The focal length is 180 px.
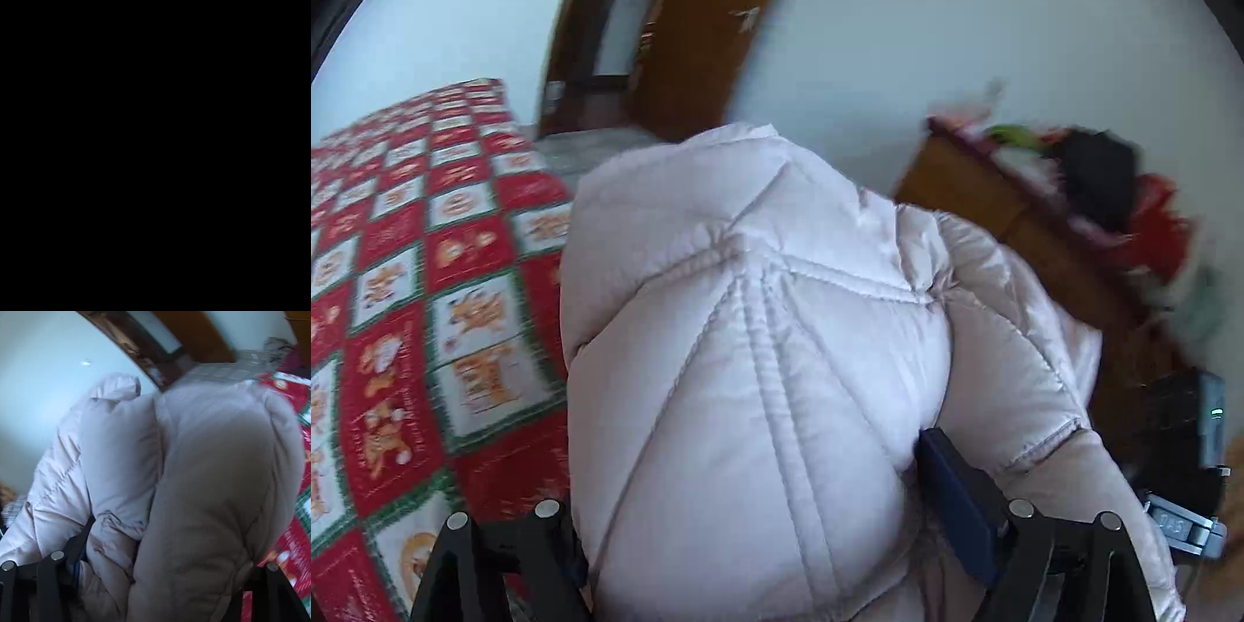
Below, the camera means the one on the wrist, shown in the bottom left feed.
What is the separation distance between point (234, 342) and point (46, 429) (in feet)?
8.465

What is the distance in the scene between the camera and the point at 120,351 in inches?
74.15

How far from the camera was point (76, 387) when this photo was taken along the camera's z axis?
196.3cm

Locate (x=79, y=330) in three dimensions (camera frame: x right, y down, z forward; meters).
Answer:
(-0.881, -1.723, 1.569)

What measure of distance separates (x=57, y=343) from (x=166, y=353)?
2398mm

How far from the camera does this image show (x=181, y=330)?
1.856 m

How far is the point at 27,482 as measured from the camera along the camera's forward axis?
90.73 inches

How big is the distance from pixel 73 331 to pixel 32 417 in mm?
1286

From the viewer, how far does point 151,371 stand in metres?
2.247

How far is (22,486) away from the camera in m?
2.249

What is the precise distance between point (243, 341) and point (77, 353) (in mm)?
1911

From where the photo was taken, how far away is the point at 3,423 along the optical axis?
1.765 meters

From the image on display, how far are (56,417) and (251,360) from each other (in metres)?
2.423

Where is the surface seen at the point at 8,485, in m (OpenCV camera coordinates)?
(-2.072, 0.245, 1.843)

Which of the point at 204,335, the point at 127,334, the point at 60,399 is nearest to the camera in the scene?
the point at 204,335

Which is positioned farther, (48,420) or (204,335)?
(48,420)

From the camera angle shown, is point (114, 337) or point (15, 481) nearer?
point (114, 337)

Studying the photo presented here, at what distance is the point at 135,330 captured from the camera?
9.326 feet

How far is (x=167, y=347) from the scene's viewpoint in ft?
10.416

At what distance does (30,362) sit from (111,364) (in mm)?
1103

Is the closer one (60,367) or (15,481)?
(60,367)

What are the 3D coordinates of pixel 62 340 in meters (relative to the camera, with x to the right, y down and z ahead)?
(-1.103, -1.610, 1.563)

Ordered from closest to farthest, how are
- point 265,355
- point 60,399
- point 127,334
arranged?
point 265,355, point 60,399, point 127,334
